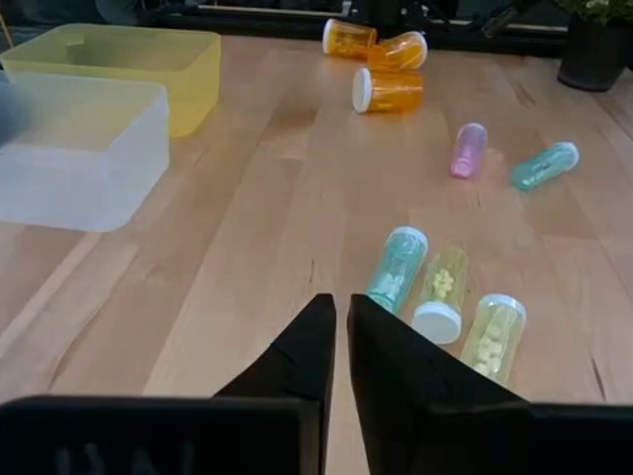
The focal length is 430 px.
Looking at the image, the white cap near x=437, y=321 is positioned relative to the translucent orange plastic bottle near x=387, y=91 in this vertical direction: down.
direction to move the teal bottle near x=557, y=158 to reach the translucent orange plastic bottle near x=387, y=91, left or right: left
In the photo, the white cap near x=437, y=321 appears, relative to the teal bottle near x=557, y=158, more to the left.
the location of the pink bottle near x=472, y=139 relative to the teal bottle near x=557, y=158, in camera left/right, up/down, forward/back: 0.067 m to the left, 0.022 m up and 0.021 m forward
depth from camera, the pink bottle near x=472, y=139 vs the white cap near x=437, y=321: farther
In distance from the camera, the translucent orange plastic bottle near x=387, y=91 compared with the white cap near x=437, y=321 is farther.
